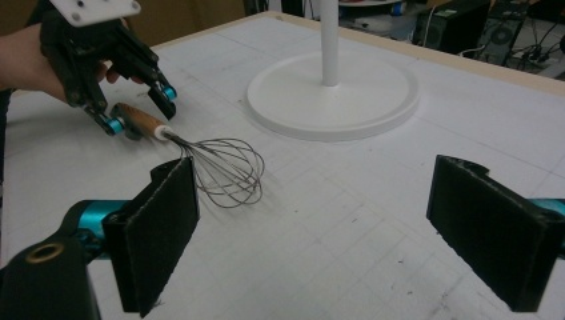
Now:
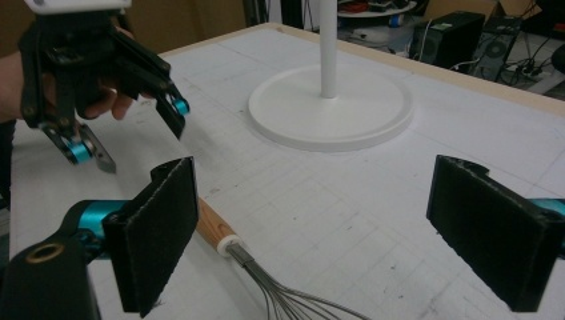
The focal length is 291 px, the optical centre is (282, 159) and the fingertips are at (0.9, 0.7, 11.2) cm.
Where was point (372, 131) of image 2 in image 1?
[376, 119]
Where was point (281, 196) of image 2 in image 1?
[282, 188]
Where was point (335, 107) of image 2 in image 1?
[337, 95]
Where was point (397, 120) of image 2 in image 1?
[403, 107]
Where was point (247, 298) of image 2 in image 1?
[247, 295]
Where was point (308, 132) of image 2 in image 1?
[309, 121]
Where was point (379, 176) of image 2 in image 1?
[384, 166]
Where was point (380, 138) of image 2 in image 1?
[385, 126]
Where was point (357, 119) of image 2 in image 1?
[361, 107]
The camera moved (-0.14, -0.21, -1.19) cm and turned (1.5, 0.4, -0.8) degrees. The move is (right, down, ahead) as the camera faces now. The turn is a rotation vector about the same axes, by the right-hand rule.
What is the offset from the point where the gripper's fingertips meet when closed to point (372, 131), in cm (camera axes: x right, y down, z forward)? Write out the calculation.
In image 1: (376, 119)
Lens distortion: small
Without the rotation = (376, 119) rotated by (-1.5, -0.4, 0.8) degrees = (374, 128)
Disparity in y = 128 - 131 = -3 px, too small to triangulate
Estimated depth ≈ 30.3 cm
Right of the camera = (x - centre x) · depth / focal length = (372 - 282) · 30.3 / 291 = 9.4 cm
Down from the camera = (y - centre y) · depth / focal length = (131 - 159) · 30.3 / 291 = -2.9 cm
From the fingertips = (right, down, depth) - fingertips = (9.4, -2.9, 30.3) - (0.9, 0.7, 11.2) = (8.5, -3.6, 19.1) cm
Would closing now pinch that exact spot? no
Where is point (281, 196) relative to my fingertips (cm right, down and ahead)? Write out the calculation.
In image 1: (282, 188)
Lens distortion: small
Without the rotation = (282, 188) rotated by (-1.5, -0.4, 0.8) degrees = (280, 196)
Disparity in x = 280 - 281 = -1 px, too small to triangulate
Estimated depth ≈ 25.8 cm
Right of the camera = (x - centre x) · depth / focal length = (281 - 282) · 25.8 / 291 = -0.1 cm
Down from the camera = (y - centre y) · depth / focal length = (196 - 159) · 25.8 / 291 = 3.3 cm
From the fingertips = (right, down, depth) - fingertips = (-0.1, 3.3, 25.8) - (0.9, 0.7, 11.2) = (-1.0, 2.6, 14.6) cm
Would closing now pinch that exact spot? no
